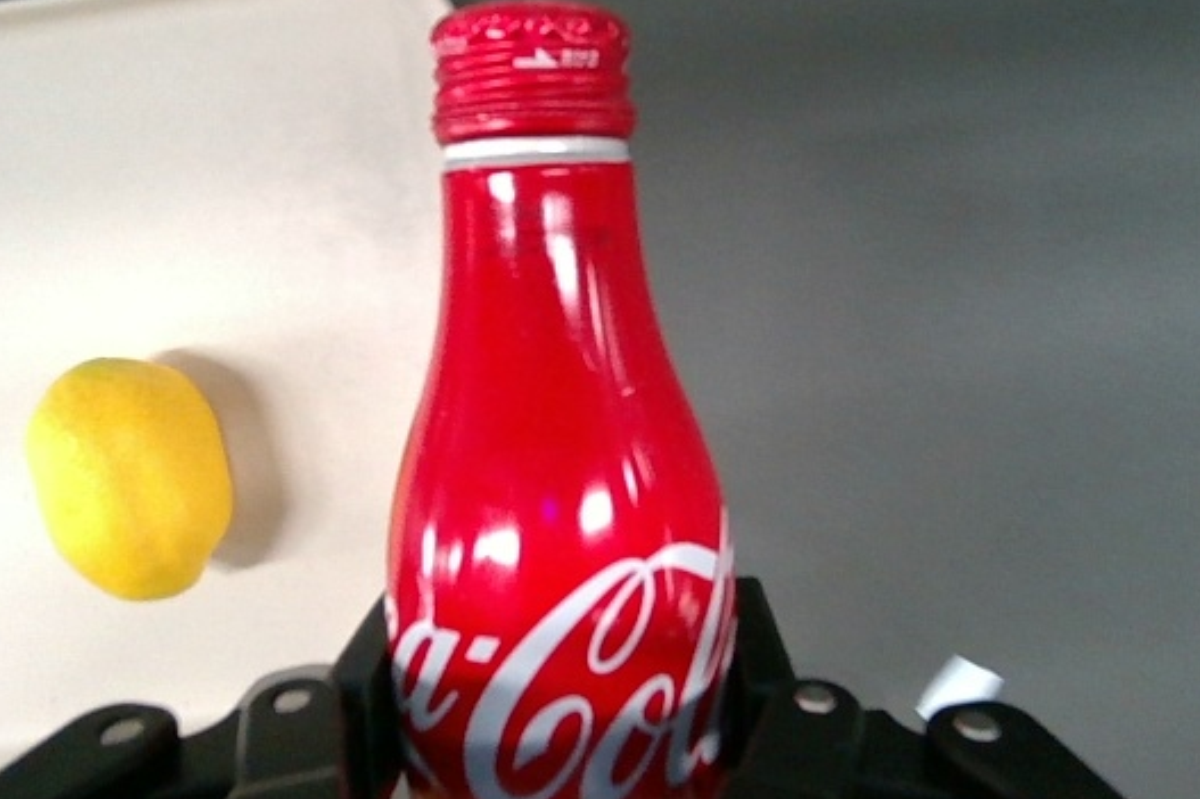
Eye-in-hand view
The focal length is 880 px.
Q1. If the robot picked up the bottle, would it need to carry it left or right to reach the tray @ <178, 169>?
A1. left

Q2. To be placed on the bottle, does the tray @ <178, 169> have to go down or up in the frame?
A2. down

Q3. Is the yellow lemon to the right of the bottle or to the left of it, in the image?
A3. left

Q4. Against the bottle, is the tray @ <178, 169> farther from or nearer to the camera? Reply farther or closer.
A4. farther

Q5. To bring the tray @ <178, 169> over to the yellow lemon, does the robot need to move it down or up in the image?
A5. down

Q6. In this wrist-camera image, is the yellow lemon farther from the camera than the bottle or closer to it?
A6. farther

